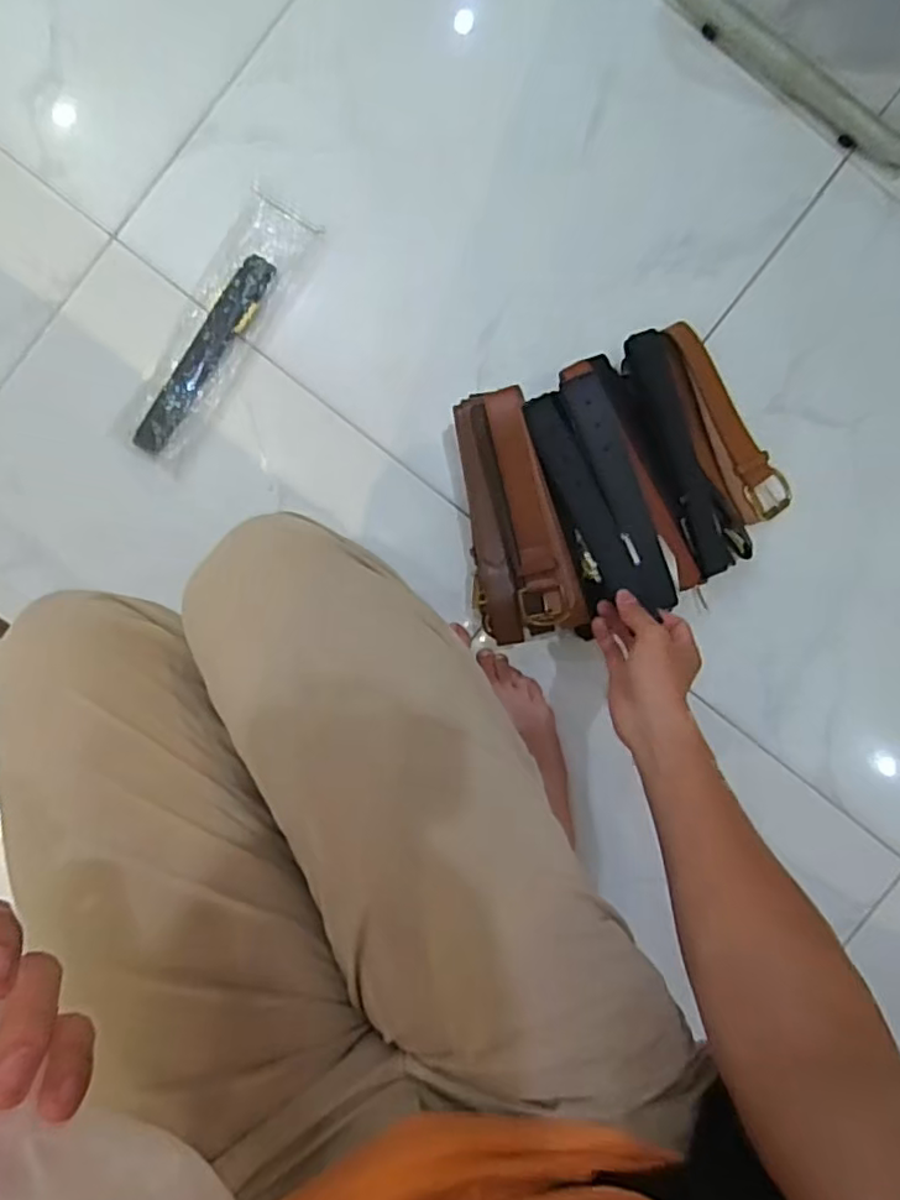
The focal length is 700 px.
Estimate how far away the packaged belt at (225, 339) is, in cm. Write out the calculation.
Endpoints: (294, 212), (141, 453)
Physical size ≈ 31.9 cm
Size in pixels = sqrt((294 - 141)^2 + (453 - 212)^2) = 285 px
Distance from the camera = focal length * physical size / size in pixels = 700 * 31.9 / 285 = 78.4 cm
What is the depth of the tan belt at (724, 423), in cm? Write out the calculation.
Endpoints: (663, 330), (776, 517)
Physical size ≈ 25.0 cm
Size in pixels = sqrt((776 - 663)^2 + (517 - 330)^2) = 218 px
Distance from the camera = focal length * physical size / size in pixels = 700 * 25.0 / 218 = 80.3 cm
